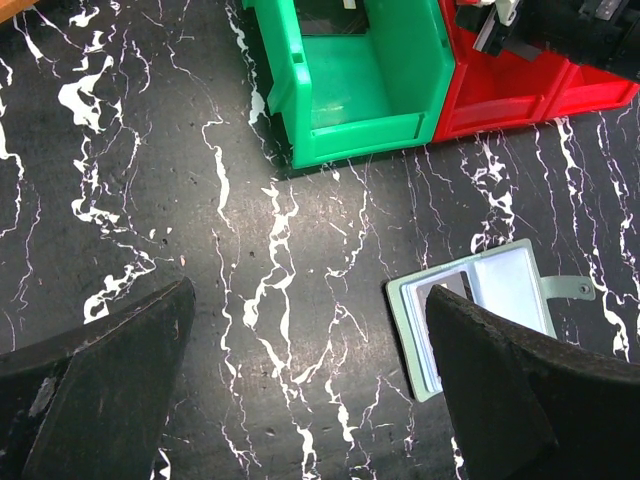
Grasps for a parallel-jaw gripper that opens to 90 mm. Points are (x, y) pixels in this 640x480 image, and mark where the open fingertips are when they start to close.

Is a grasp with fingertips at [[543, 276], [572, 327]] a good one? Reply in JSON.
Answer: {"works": false, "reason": "misses"}

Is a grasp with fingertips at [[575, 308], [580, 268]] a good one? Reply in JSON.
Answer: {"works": true}

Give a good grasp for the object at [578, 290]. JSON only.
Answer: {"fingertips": [[566, 322], [581, 254]]}

